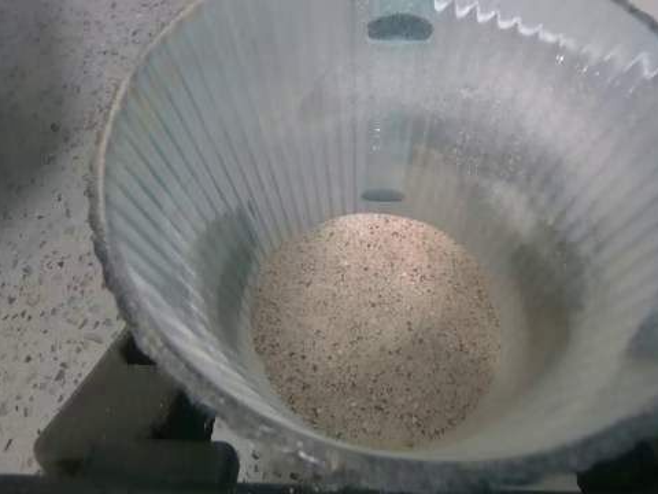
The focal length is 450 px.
Estimate the distance between the camera and the surface at (104, 107). -> 8.5 inches
So how far away from us is the cup located at (251, 163) in this picture? -> 4.9 inches
Camera-to-surface at (115, 424) range? -> 2.8 inches
Q: distance between the cup located at (251, 163) and the surface at (104, 107)? -> 5.2 inches
For this image, determine the depth of the surface at (189, 62). -> 3.8 inches
